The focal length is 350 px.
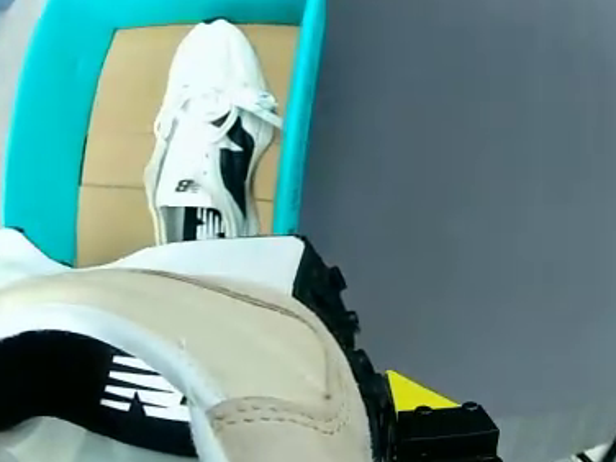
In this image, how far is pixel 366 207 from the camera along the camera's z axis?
0.373 metres

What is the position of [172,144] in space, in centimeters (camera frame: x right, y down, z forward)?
(-11.3, -7.0, 26.5)

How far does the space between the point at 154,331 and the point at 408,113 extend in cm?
35.9

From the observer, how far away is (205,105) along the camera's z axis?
28.1 cm

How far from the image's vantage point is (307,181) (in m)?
0.373

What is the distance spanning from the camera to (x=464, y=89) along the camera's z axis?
35.6cm

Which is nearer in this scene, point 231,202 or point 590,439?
point 231,202

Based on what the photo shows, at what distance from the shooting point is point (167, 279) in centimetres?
9.1

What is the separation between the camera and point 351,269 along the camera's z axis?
1.249 ft

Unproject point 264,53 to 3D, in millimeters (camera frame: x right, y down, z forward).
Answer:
(-54, -200, 355)

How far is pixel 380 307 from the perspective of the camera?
38.3cm

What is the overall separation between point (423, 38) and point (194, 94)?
0.881 ft

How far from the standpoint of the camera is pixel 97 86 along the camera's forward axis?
0.362 m

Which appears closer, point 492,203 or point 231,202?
point 231,202

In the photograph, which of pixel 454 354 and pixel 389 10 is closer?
pixel 389 10

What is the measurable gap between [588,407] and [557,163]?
1.412 feet

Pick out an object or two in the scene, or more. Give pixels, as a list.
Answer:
- white shoe (164, 382)

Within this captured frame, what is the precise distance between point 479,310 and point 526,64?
33.0cm
